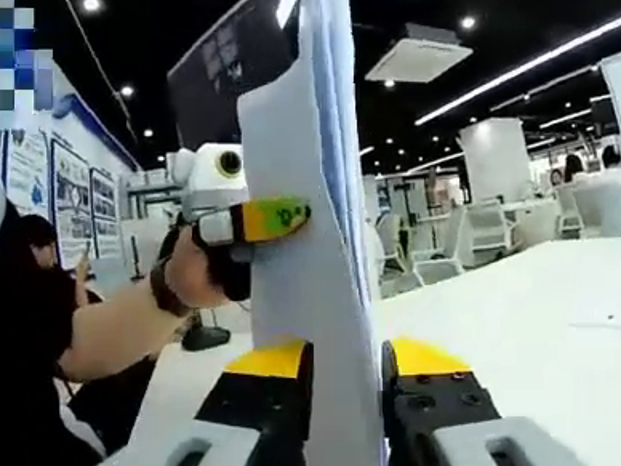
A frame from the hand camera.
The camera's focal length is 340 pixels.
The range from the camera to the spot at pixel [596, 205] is 59.9 in.
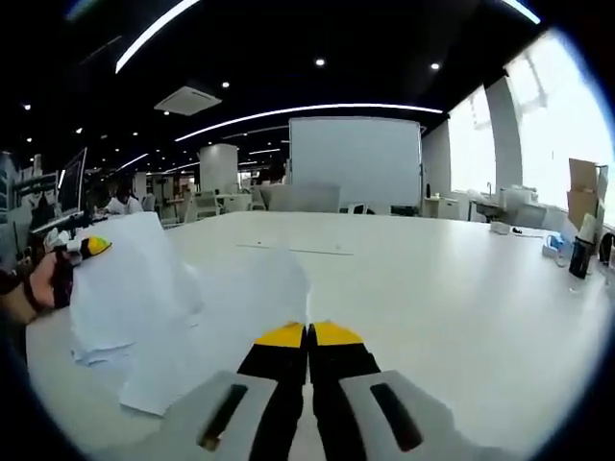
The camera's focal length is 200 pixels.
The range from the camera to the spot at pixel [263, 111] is 150.3 in.
